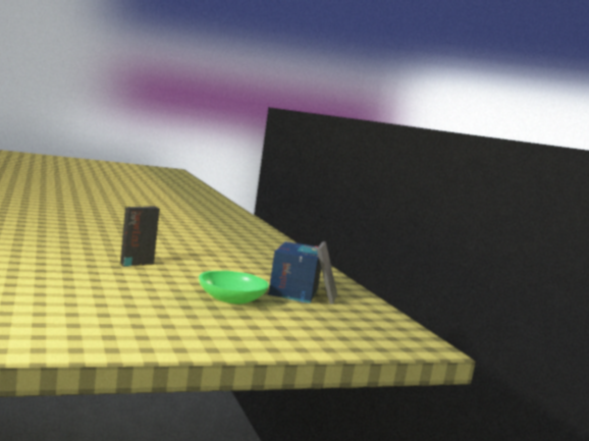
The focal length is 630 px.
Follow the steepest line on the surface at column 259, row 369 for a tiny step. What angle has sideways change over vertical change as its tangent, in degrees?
3°
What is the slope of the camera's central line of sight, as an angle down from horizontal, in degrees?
9°
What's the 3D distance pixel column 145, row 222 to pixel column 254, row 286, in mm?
186 millimetres
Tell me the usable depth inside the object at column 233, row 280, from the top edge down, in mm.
21 millimetres
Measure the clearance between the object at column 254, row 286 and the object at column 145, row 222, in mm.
117 millimetres
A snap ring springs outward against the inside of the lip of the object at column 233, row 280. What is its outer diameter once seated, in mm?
83 millimetres
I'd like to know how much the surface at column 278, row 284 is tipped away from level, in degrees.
90°
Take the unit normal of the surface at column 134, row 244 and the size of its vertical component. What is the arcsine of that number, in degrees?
0°
